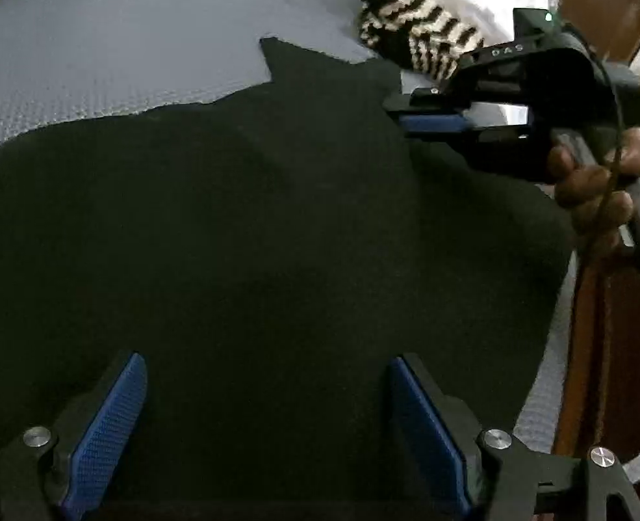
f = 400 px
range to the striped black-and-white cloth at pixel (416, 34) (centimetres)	58
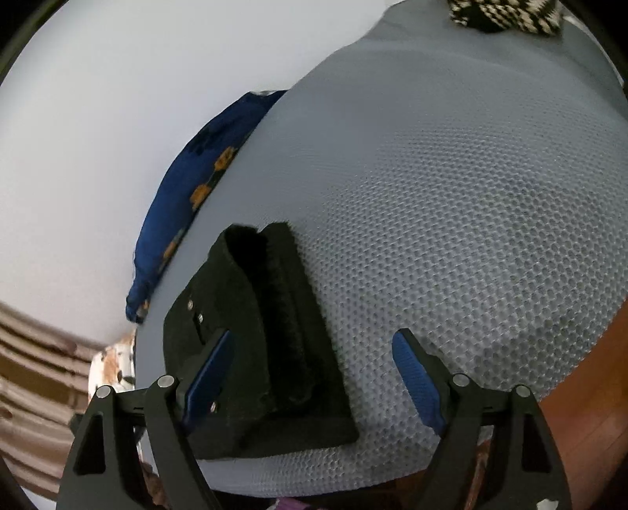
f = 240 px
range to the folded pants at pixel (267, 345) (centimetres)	15
